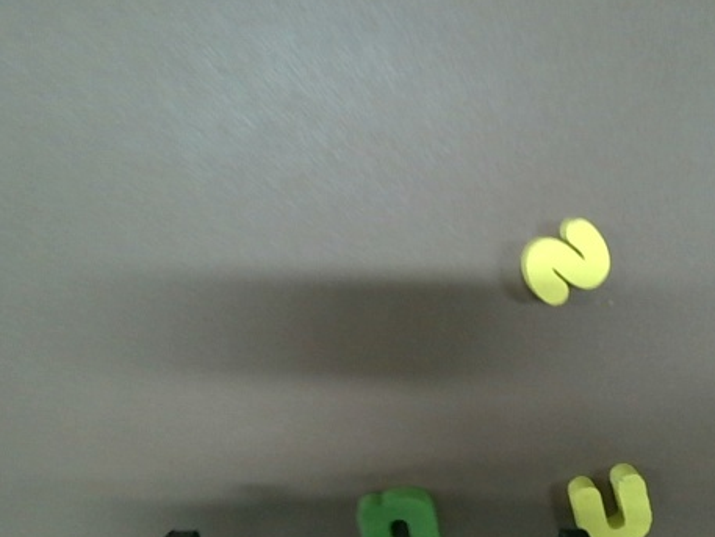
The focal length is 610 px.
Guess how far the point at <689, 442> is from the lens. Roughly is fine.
18 centimetres.
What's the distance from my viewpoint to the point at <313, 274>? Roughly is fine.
18 centimetres.
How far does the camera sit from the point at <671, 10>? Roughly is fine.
17 centimetres.
